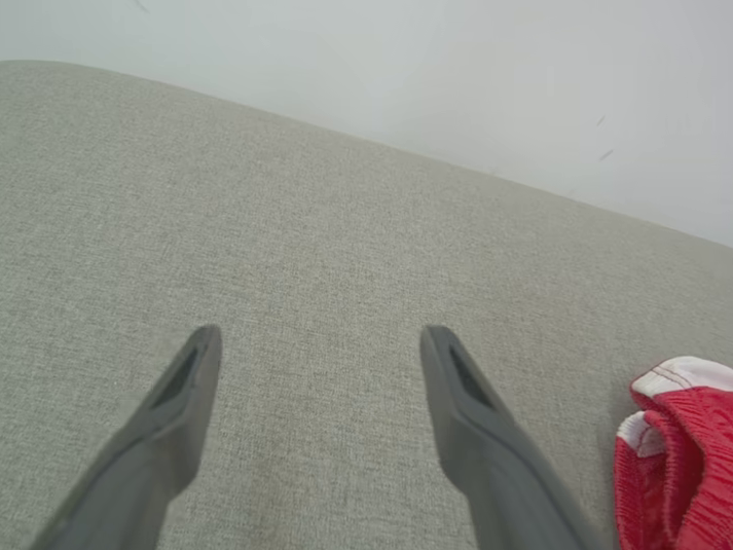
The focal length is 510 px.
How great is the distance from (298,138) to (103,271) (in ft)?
0.701

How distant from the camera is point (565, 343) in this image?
0.965 ft

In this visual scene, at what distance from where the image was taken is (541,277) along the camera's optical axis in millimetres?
339

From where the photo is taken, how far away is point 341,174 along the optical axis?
369 millimetres

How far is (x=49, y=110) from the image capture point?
33.2 cm

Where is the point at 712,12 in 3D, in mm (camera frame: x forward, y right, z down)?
(536, 352, -267)

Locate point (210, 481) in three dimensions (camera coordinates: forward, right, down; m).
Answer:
(0.182, -0.059, 0.078)

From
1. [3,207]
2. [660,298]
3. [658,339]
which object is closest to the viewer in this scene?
[3,207]

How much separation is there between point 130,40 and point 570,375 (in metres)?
0.557

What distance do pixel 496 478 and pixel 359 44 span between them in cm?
55.4

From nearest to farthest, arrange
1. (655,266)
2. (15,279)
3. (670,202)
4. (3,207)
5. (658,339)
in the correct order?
(15,279) → (3,207) → (658,339) → (655,266) → (670,202)

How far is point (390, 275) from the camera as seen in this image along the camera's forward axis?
11.49 inches

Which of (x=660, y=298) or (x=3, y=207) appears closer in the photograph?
(x=3, y=207)

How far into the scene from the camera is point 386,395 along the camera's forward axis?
23.1 cm

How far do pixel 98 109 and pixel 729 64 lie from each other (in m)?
0.634

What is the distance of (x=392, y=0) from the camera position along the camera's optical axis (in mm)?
523

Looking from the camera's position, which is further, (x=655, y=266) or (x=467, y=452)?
(x=655, y=266)

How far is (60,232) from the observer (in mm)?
245

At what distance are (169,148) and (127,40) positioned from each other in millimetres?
306

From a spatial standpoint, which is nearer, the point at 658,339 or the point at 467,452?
the point at 467,452

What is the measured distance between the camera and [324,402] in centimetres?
21.9

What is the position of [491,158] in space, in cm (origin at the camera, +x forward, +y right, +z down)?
(63.7, 15.2, -14.3)

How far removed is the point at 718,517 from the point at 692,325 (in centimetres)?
19.9
